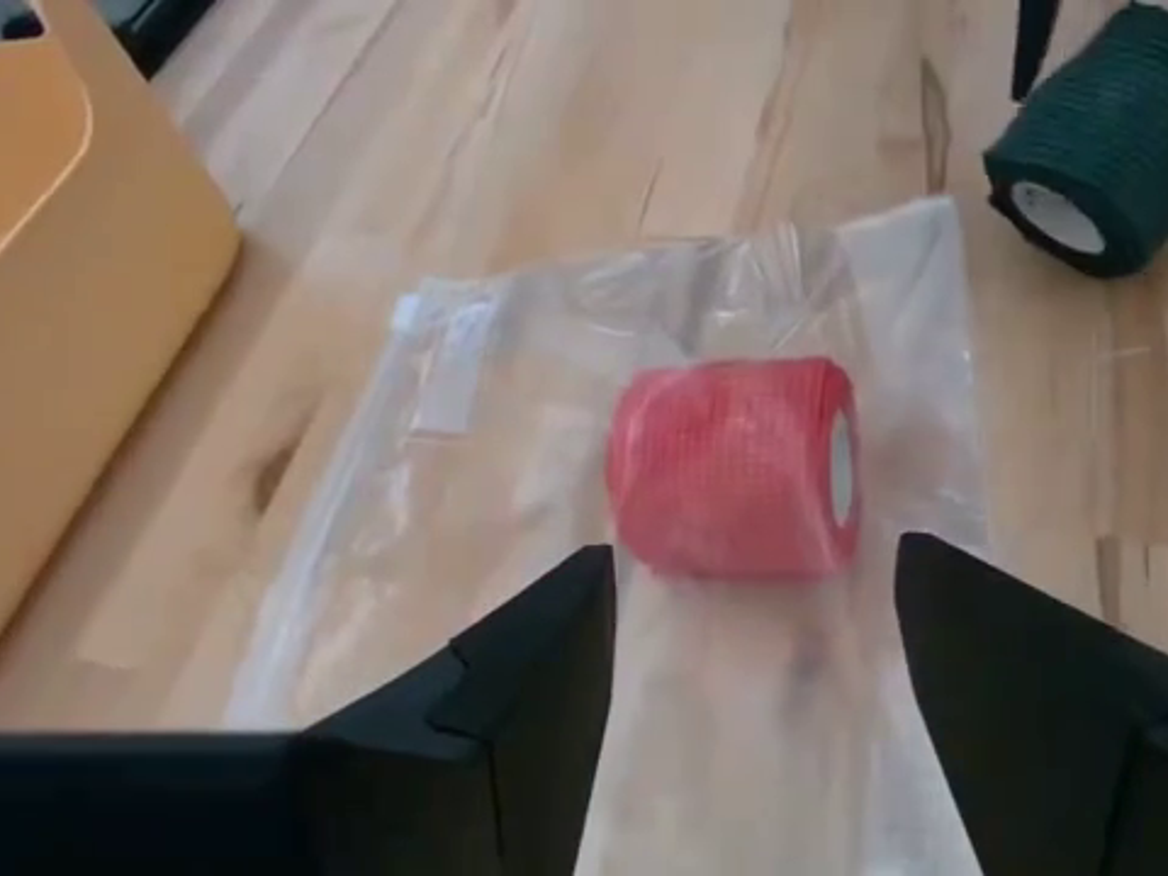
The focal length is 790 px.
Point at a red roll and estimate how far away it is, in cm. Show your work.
Position in the image: (731, 463)
Edge pixels: (729, 361), (736, 583)
Size in the image = sqrt((736 - 729)**2 + (583 - 361)**2) = 222 px
Actual size ~ 5.7 cm
Depth = focal length * actual size / size in the image = 790 * 5.7 / 222 = 20.3 cm
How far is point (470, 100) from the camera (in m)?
0.367
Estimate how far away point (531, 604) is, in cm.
8.3
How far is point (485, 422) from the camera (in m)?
0.267
